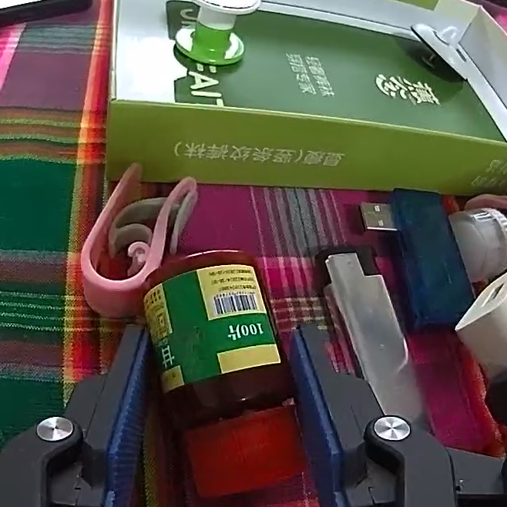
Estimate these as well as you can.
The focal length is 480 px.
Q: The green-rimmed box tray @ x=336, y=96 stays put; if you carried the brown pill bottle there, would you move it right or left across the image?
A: Right.
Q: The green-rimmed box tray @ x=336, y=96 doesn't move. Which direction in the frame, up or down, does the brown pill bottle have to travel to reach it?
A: Up.
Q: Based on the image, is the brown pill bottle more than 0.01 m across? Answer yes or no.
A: Yes.
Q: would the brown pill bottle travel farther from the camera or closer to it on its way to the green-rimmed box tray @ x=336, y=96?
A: Farther.
